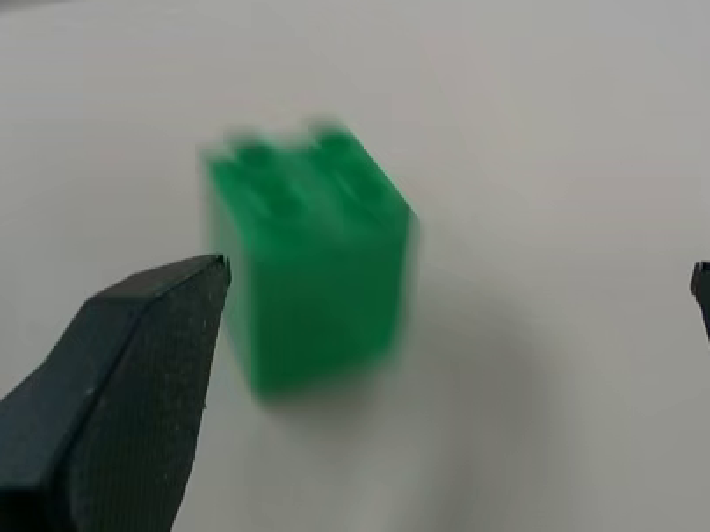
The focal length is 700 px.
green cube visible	Y
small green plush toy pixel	no small green plush toy visible
